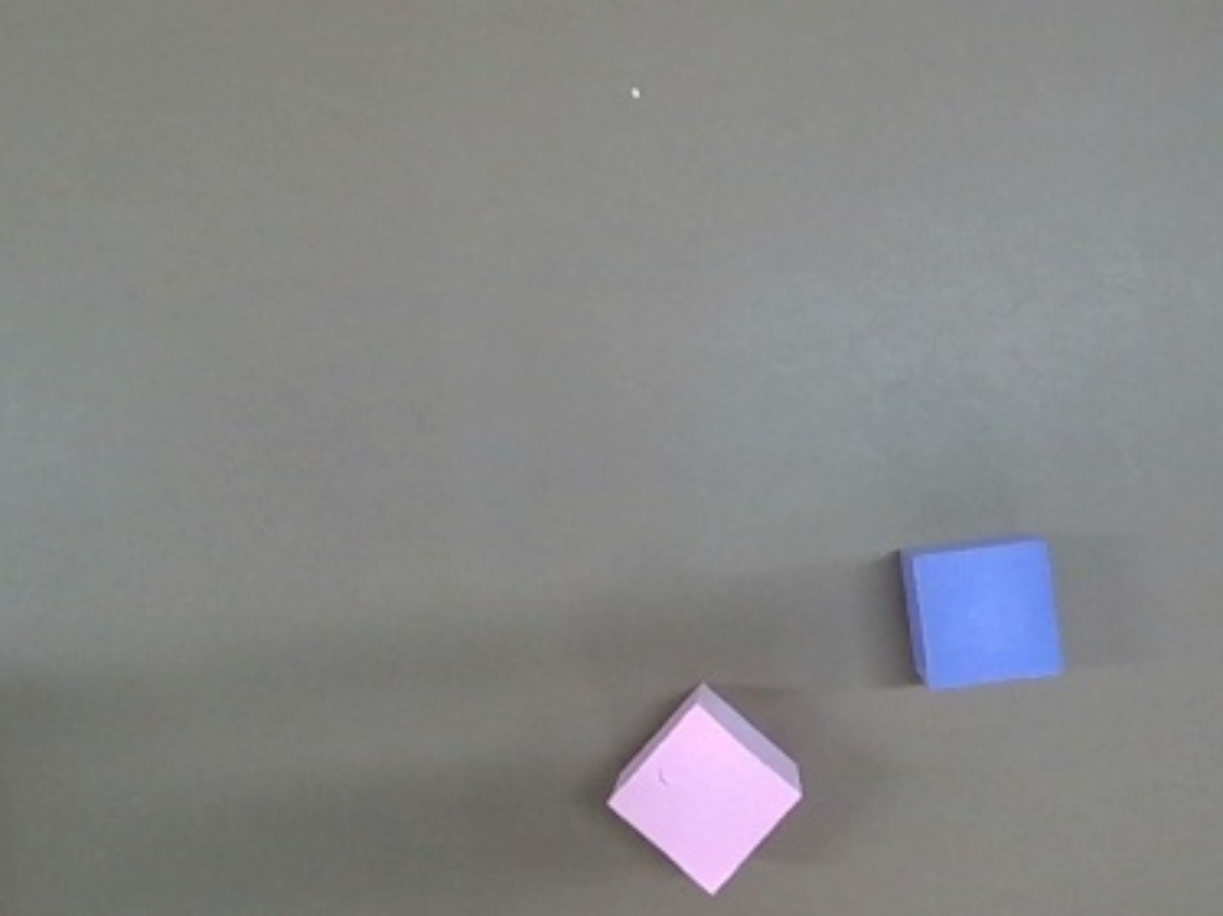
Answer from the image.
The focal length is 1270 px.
If you walked around to the far side and faced the camera, would the pink block near column 706, row 787 be on your right or left relative to the purple cube near column 986, row 614? Answer: right
To reach the purple cube near column 986, row 614 starting at the pink block near column 706, row 787, which would be the wrong way to move in the image, right or left? Answer: left
Reading the photo row by row from the bottom, which of the pink block near column 706, row 787 or the purple cube near column 986, row 614 would you reach first? Answer: the pink block
